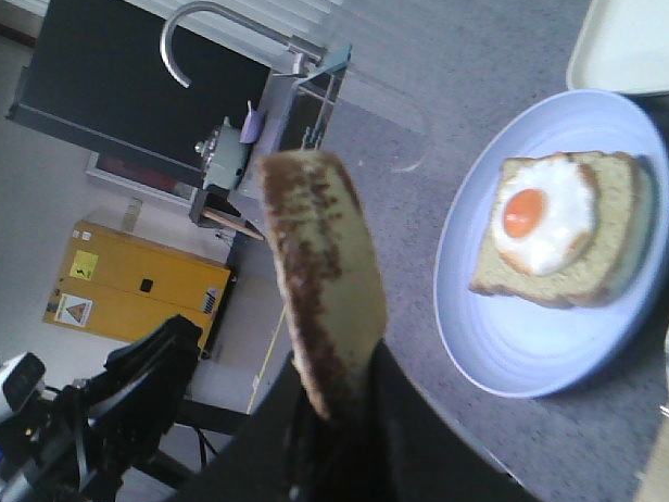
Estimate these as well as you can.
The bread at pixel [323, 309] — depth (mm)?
The depth of the bread at pixel [323, 309] is 92 mm.

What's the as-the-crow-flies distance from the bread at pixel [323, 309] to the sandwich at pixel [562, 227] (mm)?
As the crow flies, the bread at pixel [323, 309] to the sandwich at pixel [562, 227] is 298 mm.

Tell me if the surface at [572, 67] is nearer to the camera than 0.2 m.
no

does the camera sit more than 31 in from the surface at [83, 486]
no

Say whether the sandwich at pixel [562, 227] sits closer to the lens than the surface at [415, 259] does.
yes

